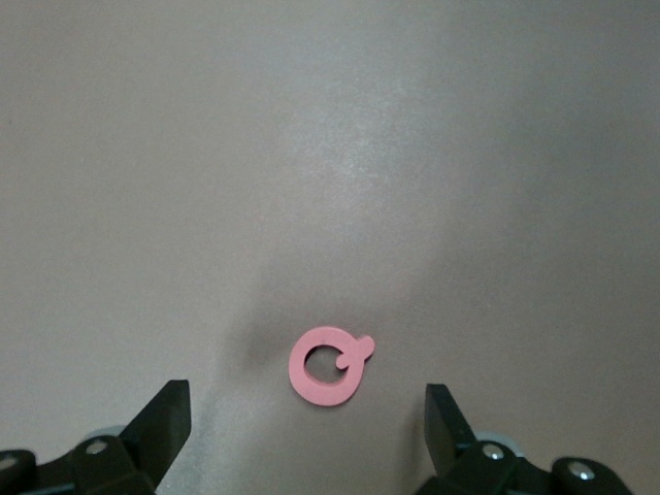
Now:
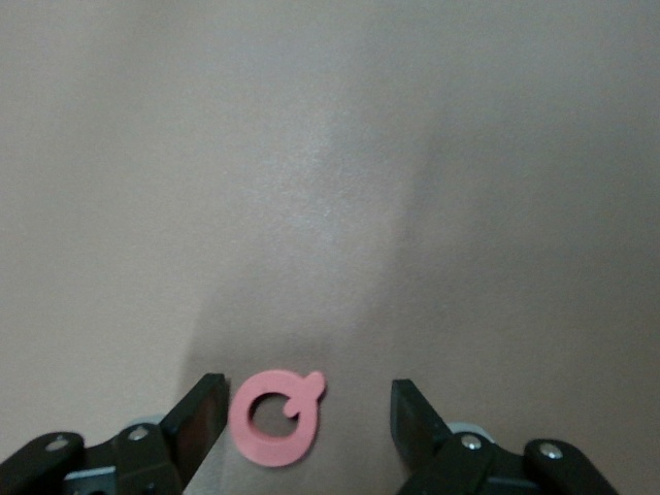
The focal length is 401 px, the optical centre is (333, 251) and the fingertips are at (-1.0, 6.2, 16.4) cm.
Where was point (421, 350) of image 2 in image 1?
[461, 338]
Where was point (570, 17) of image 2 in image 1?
out of view
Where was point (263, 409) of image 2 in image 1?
[317, 357]
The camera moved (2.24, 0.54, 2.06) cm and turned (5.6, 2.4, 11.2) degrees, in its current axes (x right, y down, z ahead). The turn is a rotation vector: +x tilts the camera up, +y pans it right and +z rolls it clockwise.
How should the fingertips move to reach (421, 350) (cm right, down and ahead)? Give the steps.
Same point in image 1: (461, 338)
Lens distortion: small
With the camera's turn undone = (461, 338) rotated by (-5.6, -2.4, -11.2) degrees = (464, 353)
Disparity in x = 464 − 421 = 43 px
Pixels from centre = 464 − 333 = 131 px
Depth = (focal length × move right − pixels from centre × move ahead) / disparity = (401 × 2.24 − 131 × 2.06) / 43 = (898.24 − 269.86) / 43 = 628.38 / 43 = 14.6 cm
Right of the camera = (x − centre x) × depth / focal length = (421 − 333) × 14.6 / 401 = 3.2 cm
Down from the camera = (y − centre y) × depth / focal length = (350 − 251) × 14.6 / 401 = 3.6 cm
Offset = (right, down, depth) − fingertips = (3.2, 3.6, 14.6) − (-1.0, 6.2, 16.4) = (4.2, -2.6, -1.8) cm
Between the fingers? no
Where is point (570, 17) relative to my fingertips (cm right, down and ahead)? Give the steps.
Same point in image 1: out of view, so can't triangulate
Depth ≈ 17.4 cm
Right of the camera ≈ 10.4 cm
Down from the camera ≈ -10.3 cm
Offset = (right, down, depth) − fingertips = (10.4, -10.3, 17.4) − (-1.0, 6.2, 16.4) = (11.4, -16.5, 1.0) cm
Between the fingers? no
